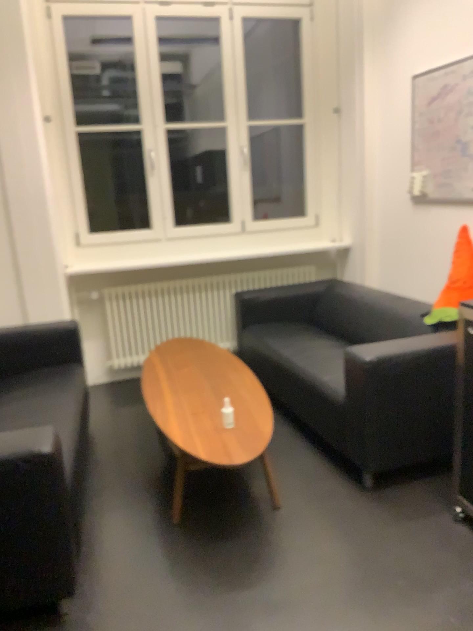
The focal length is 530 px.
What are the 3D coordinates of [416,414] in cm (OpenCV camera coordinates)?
(80, 47, 236)

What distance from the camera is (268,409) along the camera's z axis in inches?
92.6

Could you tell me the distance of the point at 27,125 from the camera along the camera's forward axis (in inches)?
123

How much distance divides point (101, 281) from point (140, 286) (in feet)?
0.93

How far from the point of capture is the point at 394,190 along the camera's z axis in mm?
3393

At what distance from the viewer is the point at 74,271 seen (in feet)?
11.9

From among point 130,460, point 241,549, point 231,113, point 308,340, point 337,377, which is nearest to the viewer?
point 241,549

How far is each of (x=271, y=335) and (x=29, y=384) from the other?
1.54 m

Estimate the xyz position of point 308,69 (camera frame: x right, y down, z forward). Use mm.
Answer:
(565, -1866, 4152)

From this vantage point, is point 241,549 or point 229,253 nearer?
point 241,549

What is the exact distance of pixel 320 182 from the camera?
167 inches

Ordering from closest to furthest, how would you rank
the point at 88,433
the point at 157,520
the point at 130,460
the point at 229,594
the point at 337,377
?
1. the point at 229,594
2. the point at 157,520
3. the point at 337,377
4. the point at 130,460
5. the point at 88,433

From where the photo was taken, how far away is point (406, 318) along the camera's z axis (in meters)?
2.98

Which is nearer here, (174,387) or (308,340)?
(174,387)

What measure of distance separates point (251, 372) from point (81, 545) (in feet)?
5.53

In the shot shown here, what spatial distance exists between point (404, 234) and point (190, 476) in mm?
1958

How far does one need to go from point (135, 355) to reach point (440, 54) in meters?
2.74

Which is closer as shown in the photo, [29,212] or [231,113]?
[29,212]

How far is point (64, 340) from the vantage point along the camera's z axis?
309 centimetres

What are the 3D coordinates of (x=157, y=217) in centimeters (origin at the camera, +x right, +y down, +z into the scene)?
(-58, -69, 399)

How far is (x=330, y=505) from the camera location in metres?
2.31

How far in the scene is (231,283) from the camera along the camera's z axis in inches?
160

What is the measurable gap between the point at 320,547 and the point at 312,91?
336 centimetres
